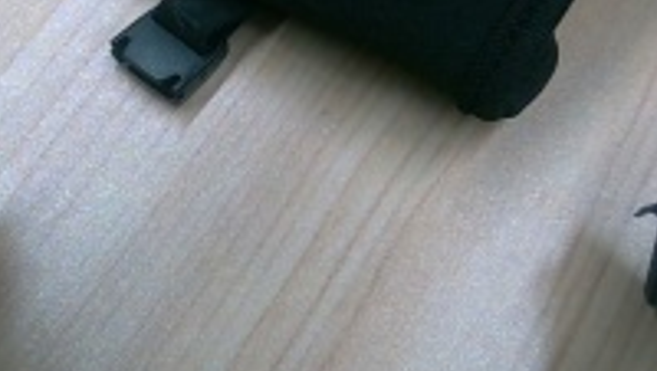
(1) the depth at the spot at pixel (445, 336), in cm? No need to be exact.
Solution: about 10 cm
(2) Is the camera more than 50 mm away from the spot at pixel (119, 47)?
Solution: yes
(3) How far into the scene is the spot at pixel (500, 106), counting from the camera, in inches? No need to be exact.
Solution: about 4 in
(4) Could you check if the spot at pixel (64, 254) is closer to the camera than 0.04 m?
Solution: no
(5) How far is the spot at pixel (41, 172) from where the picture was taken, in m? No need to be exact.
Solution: about 0.10 m
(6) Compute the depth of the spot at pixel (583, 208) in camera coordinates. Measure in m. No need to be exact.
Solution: about 0.11 m
